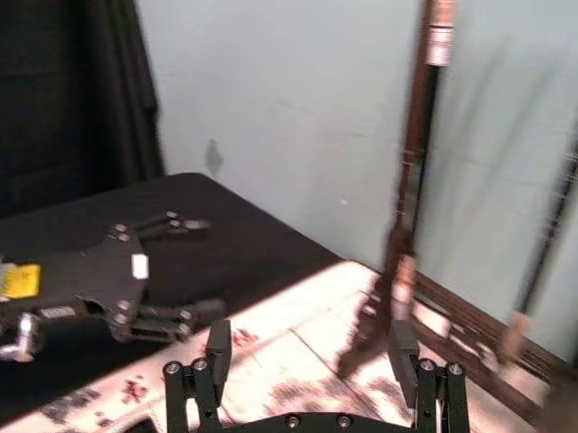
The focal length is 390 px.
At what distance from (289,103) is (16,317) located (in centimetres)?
41.0

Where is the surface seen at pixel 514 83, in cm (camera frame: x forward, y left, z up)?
(30.6, -17.9, 10.6)

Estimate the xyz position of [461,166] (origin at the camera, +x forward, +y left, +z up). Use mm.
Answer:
(364, -162, 47)

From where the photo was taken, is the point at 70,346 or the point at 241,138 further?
the point at 241,138

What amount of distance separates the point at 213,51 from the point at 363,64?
13.68 inches

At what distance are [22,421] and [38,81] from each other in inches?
26.86

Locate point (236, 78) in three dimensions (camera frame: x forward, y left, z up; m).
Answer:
(0.639, 0.087, 0.227)

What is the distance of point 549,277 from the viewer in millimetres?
330

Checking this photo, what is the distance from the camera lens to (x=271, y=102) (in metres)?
0.58

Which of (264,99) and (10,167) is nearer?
(264,99)

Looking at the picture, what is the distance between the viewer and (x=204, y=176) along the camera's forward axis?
30.93 inches

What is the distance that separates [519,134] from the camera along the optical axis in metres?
0.32

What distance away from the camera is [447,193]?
38.6 cm

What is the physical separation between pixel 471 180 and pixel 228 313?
0.935ft

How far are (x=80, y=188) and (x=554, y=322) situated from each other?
910 millimetres

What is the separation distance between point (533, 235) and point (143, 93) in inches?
32.31

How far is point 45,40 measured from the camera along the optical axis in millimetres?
760

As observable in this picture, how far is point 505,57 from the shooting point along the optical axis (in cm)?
30.6

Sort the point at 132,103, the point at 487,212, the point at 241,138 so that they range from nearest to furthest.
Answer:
the point at 487,212 → the point at 241,138 → the point at 132,103

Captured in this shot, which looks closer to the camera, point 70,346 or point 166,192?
point 70,346

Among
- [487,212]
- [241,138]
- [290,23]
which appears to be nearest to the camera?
[487,212]

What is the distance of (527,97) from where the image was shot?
0.992ft

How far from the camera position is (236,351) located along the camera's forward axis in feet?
1.28
